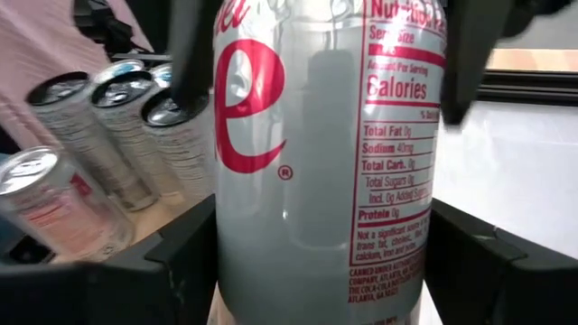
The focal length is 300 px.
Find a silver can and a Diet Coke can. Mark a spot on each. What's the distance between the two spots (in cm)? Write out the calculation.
Silver can: pixel (55, 203), depth ≈ 23.5 cm
Diet Coke can: pixel (330, 63), depth ≈ 6.0 cm
Offset in the image plane ≈ 20.3 cm
Depth offset = 23.5 - 6.0 = 17.5 cm
Total distance = sqrt(offset in the image plane^2 + depth offset^2) = sqrt(20.3^2 + 17.5^2) = 26.8 cm
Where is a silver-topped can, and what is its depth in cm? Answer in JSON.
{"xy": [177, 126], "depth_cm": 20.1}
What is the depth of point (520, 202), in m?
0.346
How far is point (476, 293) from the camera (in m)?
0.070
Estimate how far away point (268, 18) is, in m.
0.062
